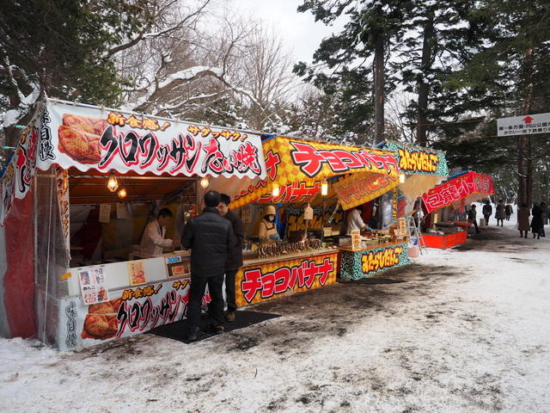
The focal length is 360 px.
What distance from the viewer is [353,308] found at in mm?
6996

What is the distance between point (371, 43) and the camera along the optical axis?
16.8 meters

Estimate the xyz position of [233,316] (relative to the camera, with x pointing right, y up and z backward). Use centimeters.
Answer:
(-70, -185, -613)

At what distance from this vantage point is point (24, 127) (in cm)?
519

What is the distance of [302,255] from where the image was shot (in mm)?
8117

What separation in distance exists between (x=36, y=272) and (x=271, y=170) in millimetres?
4195

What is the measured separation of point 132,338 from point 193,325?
97 cm

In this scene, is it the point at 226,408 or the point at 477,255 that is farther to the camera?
the point at 477,255

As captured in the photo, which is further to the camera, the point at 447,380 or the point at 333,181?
the point at 333,181

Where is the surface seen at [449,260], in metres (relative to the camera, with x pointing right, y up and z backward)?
(6.09, -1.88, -12.73)

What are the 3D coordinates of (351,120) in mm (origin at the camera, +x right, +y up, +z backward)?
(4648, 5219, -21969)

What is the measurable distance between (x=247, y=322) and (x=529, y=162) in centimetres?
2541

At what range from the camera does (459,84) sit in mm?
15227

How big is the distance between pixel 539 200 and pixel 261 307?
145ft

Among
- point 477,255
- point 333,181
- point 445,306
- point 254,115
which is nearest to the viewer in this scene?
point 445,306

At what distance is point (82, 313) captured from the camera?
4973 mm

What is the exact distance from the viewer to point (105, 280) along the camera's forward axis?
5238 millimetres

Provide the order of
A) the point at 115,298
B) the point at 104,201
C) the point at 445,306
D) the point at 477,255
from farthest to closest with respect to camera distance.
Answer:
the point at 477,255, the point at 104,201, the point at 445,306, the point at 115,298

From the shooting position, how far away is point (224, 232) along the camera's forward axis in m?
5.36

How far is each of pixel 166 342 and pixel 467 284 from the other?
24.1 ft

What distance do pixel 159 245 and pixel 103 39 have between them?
610 cm

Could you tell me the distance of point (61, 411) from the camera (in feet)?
11.4

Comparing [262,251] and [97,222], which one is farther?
[97,222]
